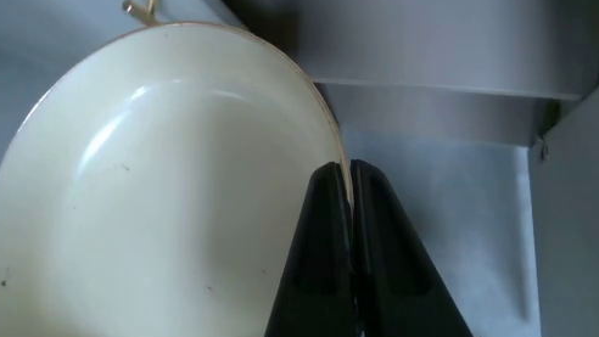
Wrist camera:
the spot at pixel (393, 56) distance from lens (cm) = 56
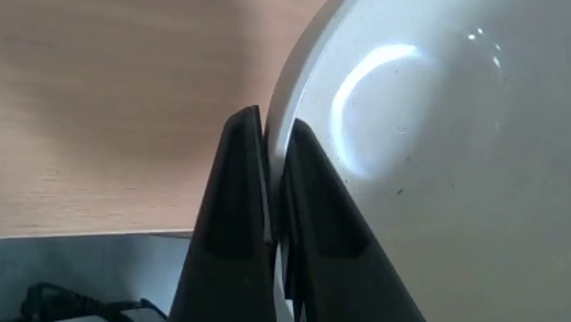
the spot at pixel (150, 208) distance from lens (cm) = 18
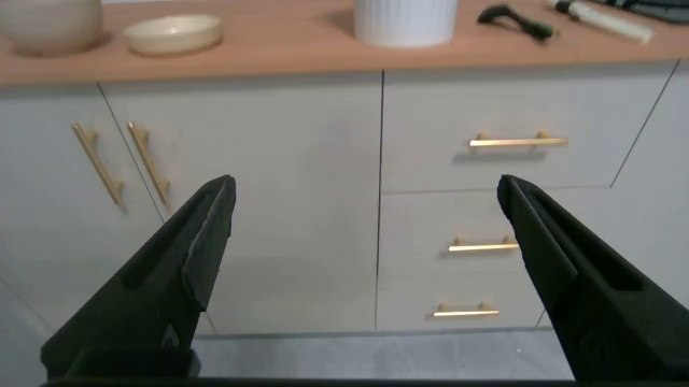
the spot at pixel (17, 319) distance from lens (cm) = 79
